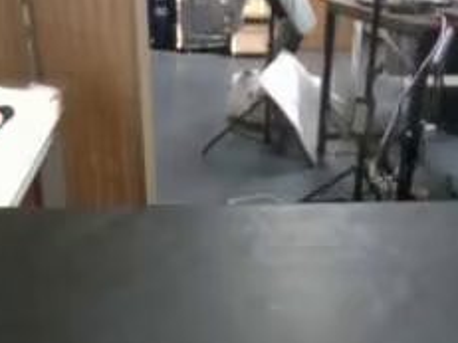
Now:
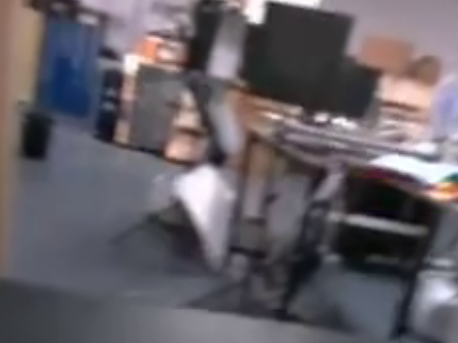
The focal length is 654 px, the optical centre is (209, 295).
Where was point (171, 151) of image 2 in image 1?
[237, 46]
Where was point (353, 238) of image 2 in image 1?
[453, 102]
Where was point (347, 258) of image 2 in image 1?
[445, 125]
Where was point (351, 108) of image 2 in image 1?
out of view
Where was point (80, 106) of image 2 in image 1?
hidden
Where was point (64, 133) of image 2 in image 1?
hidden
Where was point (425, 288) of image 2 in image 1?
out of view
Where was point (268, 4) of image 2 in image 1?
out of view
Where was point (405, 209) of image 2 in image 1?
out of view
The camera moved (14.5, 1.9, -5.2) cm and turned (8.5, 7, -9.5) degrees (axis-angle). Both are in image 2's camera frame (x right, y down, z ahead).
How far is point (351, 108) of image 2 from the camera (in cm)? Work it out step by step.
In image 1: out of view, so can't triangulate
Depth: about 401.2 cm
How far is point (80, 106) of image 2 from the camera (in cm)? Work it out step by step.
In image 1: hidden, so can't triangulate
Depth: about 701.3 cm
